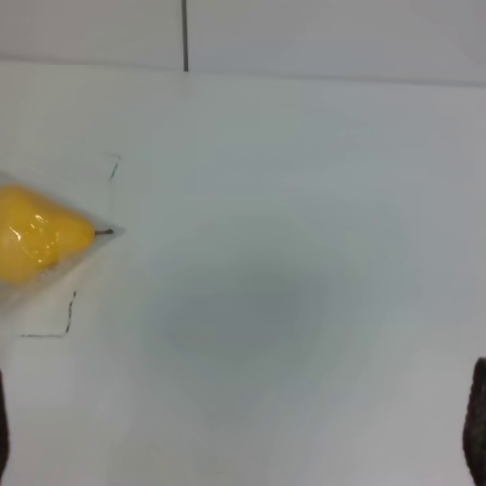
In this image, the pear sits on the gripper's left.
The approach depth from the fingertips to the pear is about 34.3 cm.
